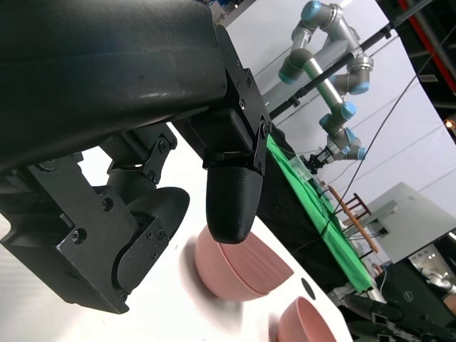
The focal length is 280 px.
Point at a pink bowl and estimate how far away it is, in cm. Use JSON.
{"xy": [217, 274], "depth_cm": 31.9}
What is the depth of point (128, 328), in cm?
22.4
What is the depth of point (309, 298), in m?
0.66
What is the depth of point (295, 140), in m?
2.15
